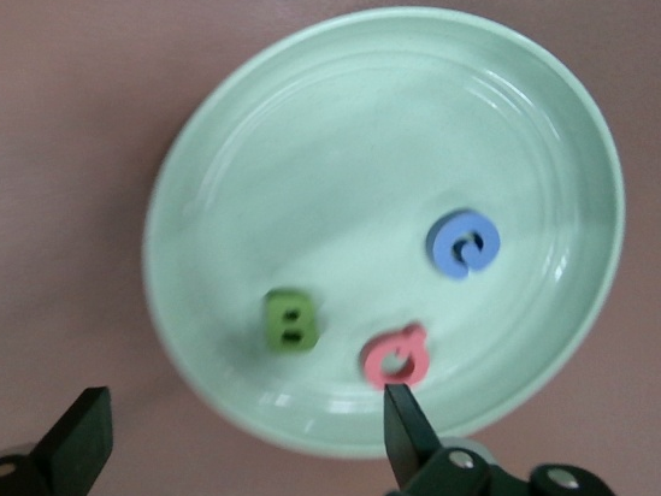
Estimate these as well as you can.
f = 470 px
Q1. Please tell me the depth of the mint green plate as seen from the camera. Measure in mm. Number only.
A1. 194

Q2. narrower than 400 millimeters, the mint green plate?
A2. Yes

